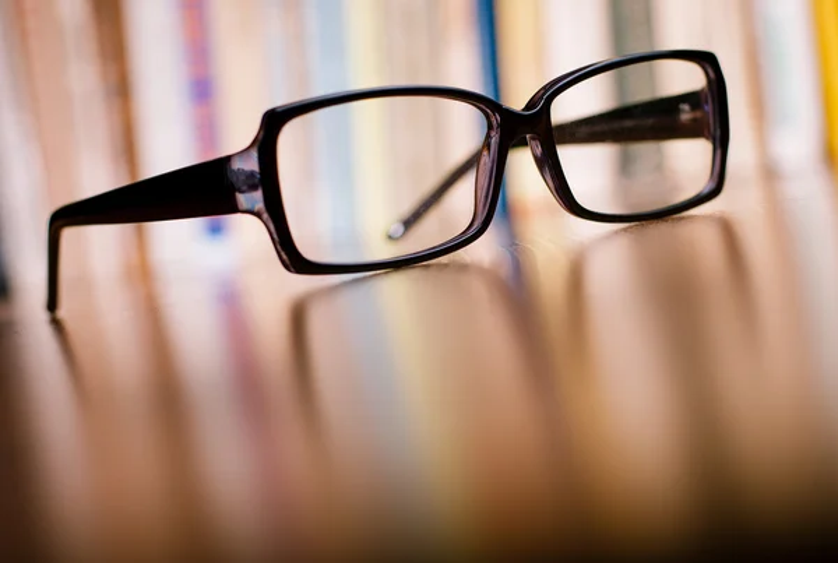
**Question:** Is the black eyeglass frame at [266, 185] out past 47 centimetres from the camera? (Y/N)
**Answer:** N

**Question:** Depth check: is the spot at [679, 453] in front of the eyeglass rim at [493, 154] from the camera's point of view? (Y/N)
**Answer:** Y

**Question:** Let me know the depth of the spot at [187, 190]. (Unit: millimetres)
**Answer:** 251 millimetres

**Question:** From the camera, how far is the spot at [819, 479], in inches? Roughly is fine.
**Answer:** 6 inches

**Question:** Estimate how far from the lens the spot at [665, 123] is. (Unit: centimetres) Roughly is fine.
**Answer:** 32 centimetres

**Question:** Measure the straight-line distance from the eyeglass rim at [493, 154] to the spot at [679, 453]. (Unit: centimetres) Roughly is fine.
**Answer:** 13 centimetres

